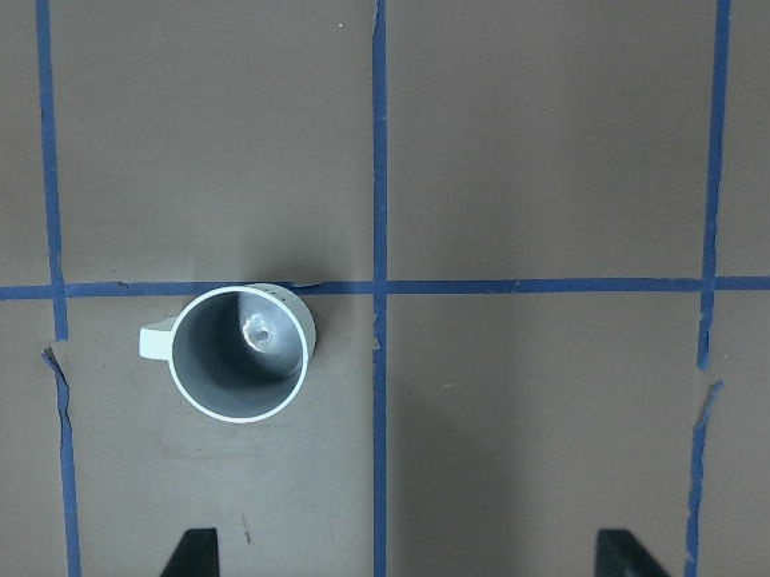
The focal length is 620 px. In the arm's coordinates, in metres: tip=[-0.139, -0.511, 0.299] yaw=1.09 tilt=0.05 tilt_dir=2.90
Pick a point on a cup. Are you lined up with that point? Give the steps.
Cup: pixel (239, 346)
Spot straight below the gripper: (379, 374)
Gap right in the image ≈ -0.105 m
Gap up in the image ≈ 0.023 m
Image right, in the arm's axes = (cos(yaw), sin(yaw)) = (cos(1.09), sin(1.09)) = (0.462, 0.887)
Image up, in the arm's axes = (-sin(yaw), cos(yaw)) = (-0.887, 0.462)
Move = gap right × image right + gap up × image up = -0.105 × (0.462, 0.887) + 0.023 × (-0.887, 0.462) = (-0.069, -0.083) m
New position = tip + move = (-0.139, -0.511) + (-0.069, -0.083) = (-0.208, -0.594) m
Length of the move = √((-0.069)² + (-0.083)²) = 0.108 m
Lined up (within 0.02 m)? 0.108 ≥ 0.02, so no
